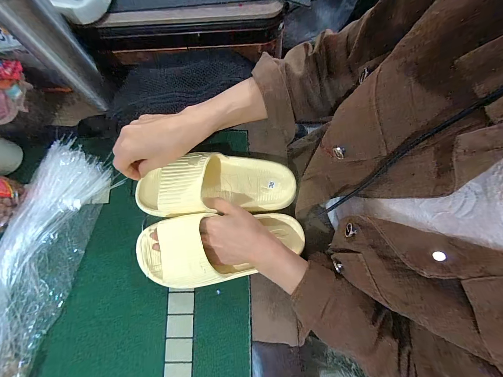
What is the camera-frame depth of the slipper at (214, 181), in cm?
33.4
